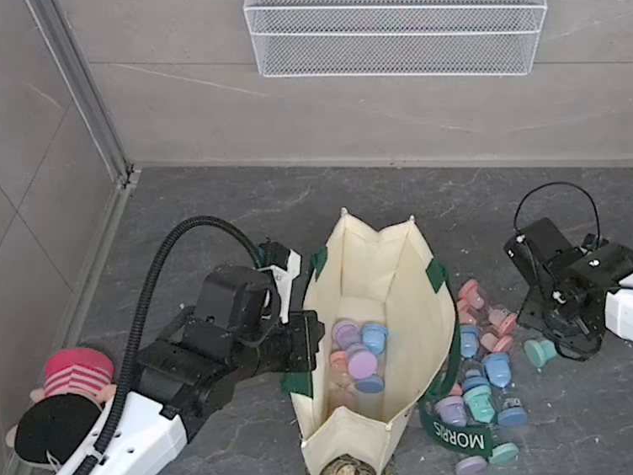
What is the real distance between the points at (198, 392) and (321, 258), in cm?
30.6
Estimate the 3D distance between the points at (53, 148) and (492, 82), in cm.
76.1
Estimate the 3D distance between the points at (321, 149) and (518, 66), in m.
0.46
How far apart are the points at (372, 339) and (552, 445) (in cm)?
30.4
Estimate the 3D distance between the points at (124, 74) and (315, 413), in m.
0.73
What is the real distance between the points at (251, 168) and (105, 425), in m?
0.78
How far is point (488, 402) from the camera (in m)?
0.90
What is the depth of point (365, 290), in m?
0.97
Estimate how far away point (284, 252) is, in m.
0.72
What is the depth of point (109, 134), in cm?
118.4
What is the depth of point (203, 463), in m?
0.87
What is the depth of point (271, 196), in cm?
118.0
